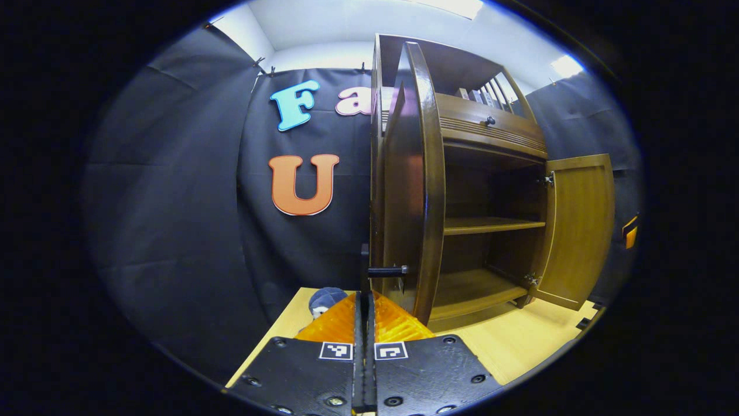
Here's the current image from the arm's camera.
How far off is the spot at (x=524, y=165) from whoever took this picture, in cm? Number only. 44.4
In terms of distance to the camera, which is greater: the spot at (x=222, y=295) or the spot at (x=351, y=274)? spot at (x=351, y=274)
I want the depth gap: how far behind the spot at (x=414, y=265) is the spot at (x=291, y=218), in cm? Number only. 60.2
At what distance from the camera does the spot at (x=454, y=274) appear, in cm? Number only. 67.0
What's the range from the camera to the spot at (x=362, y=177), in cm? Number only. 77.5
